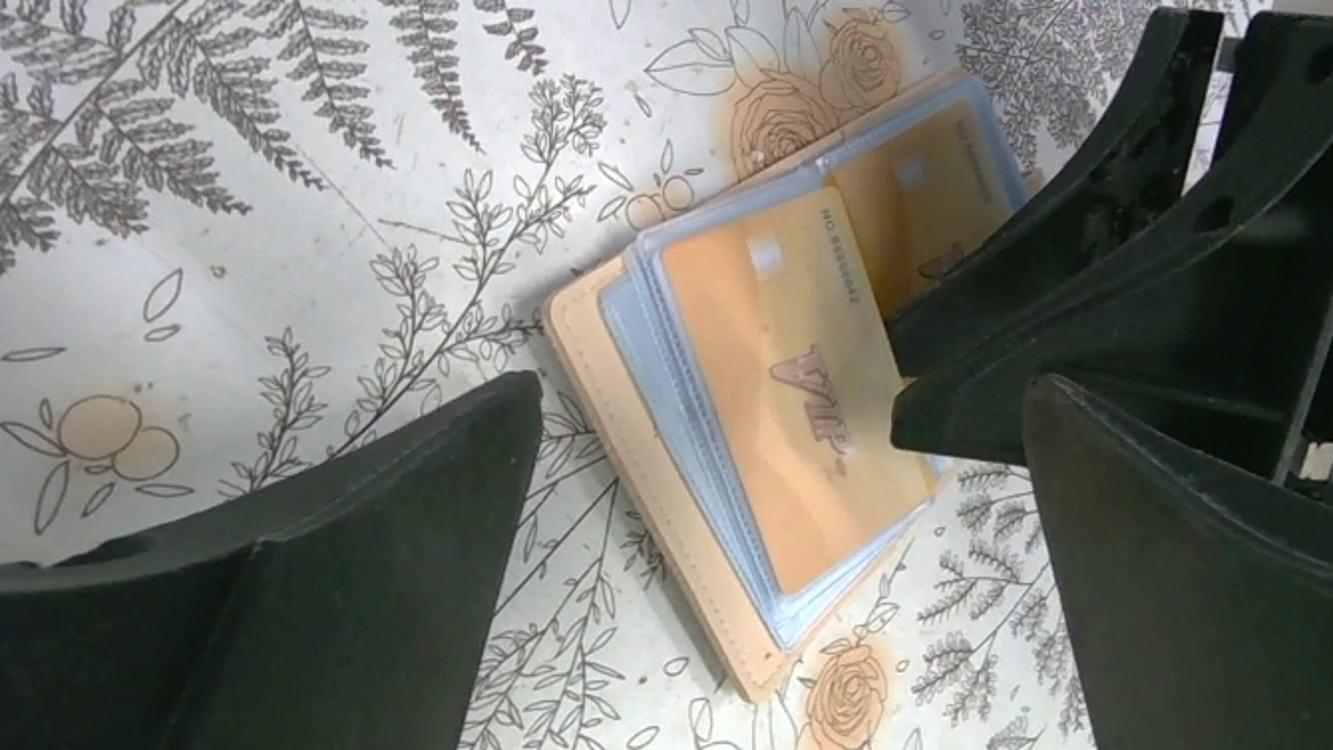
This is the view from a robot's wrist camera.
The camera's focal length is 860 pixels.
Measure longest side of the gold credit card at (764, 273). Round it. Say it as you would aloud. Three inches.
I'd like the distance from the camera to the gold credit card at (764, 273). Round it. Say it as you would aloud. Eight inches.
